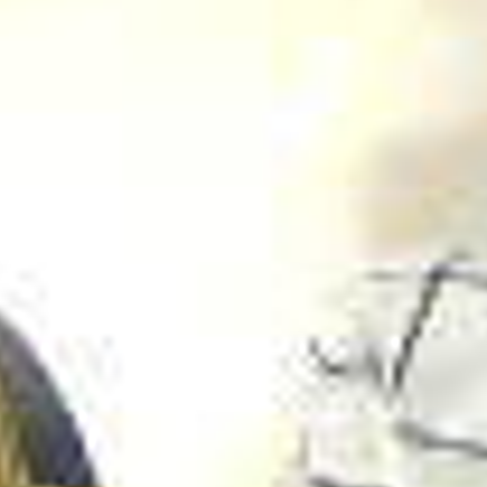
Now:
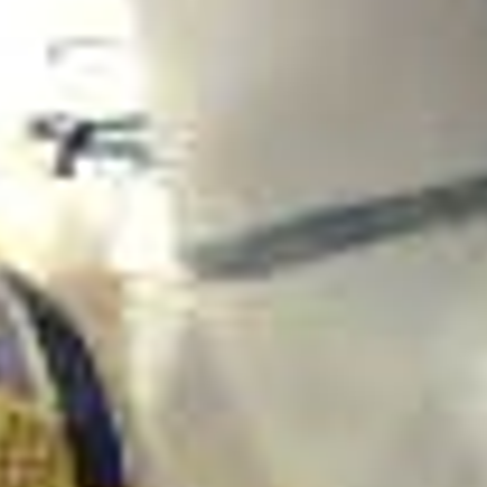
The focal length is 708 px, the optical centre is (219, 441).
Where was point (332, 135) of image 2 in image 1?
out of view
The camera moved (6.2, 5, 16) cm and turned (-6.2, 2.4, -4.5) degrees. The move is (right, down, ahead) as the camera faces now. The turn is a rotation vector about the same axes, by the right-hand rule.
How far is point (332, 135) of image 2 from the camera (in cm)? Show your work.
Same point in image 1: out of view, so can't triangulate
Estimated depth ~ 5.5 cm
